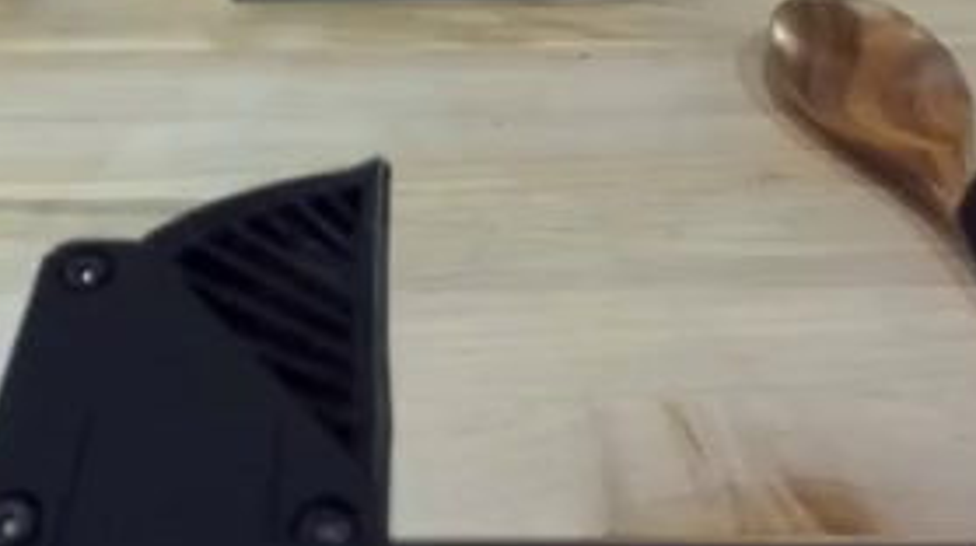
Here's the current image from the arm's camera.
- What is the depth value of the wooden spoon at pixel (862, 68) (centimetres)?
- Close to 47.3 centimetres.
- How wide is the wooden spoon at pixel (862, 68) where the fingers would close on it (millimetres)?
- I'd estimate 89 millimetres.
